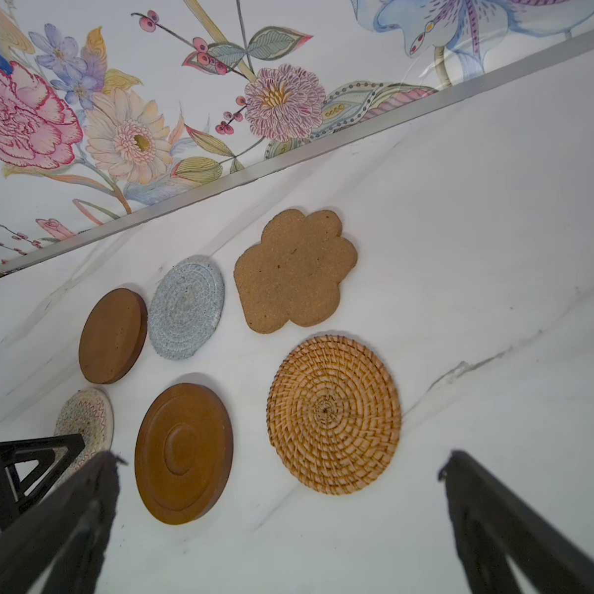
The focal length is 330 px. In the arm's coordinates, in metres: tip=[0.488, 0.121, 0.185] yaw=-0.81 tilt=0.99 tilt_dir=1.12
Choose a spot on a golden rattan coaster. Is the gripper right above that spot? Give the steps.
Golden rattan coaster: pixel (334, 411)
Going straight down, the gripper lands at: (392, 462)
Offset right in the image ≈ -0.038 m
Offset up in the image ≈ 0.032 m
Image right, in the arm's axes = (cos(yaw), sin(yaw)) = (cos(-0.81), sin(-0.81)) = (0.689, -0.724)
Image up, in the arm's axes = (-sin(yaw), cos(yaw)) = (0.724, 0.689)
Move = offset right × image right + offset up × image up = -0.038 × (0.689, -0.724) + 0.032 × (0.724, 0.689) = (-0.003, 0.050) m
Target = tip + move = (0.488, 0.121) + (-0.003, 0.050) = (0.485, 0.171) m
Length of the move = √((-0.003)² + 0.050²) = 0.050 m
Lined up (within 0.02 m)? 0.050 ≥ 0.02, so no
